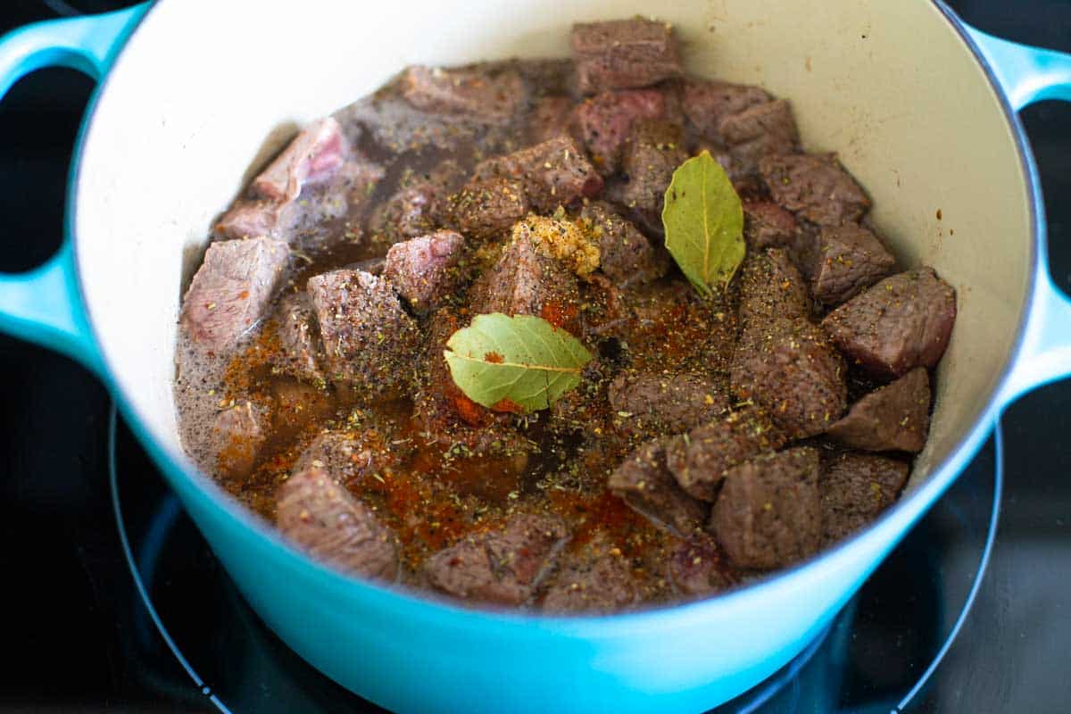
> To grasp the green bay leaf near (514,361), what opening width is needed? Measure in inches. Leave out the unit.
1.1
> Would a 21 inches slot accommodate the seasoned beef stew widthwise?
yes
> The green bay leaf near (514,361) — real length? Measure in inches. Leave out the unit.
1.7
> Measure the seasoned beef stew near (560,334) to the cubed beef chunk near (499,561), straight line. Measure in inches. Leave out the unit.
3.1
